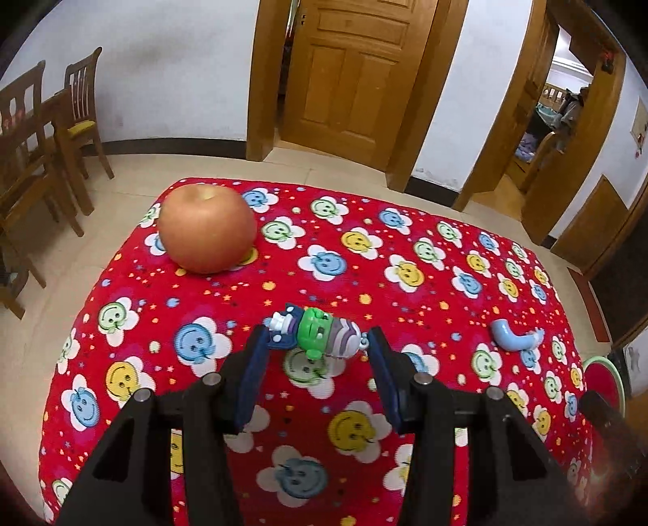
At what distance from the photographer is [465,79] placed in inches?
32.02

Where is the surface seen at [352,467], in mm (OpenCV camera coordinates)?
(19, 114, 108)

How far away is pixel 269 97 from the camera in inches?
45.97

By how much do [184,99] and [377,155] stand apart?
4.187ft

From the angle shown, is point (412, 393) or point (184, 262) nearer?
point (412, 393)

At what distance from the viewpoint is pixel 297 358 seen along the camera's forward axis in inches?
5.88

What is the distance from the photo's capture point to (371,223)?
249mm

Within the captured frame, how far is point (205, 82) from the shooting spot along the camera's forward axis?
99.6cm

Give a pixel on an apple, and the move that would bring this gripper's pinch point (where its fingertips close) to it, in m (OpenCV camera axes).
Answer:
(207,229), offset (-0.074, -0.060, 0.019)

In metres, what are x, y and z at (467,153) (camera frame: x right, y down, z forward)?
(0.835, -0.653, 1.126)

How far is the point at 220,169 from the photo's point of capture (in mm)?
1285

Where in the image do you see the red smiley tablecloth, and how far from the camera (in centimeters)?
(365, 263), 21.2 centimeters

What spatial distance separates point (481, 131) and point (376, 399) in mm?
1473

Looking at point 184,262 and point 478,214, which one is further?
point 478,214

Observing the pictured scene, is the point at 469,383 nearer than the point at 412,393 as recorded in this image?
No

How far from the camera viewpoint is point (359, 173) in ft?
4.801

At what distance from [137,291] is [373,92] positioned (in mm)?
1539

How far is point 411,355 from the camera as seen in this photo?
0.532 feet

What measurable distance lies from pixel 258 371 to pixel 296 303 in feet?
0.280
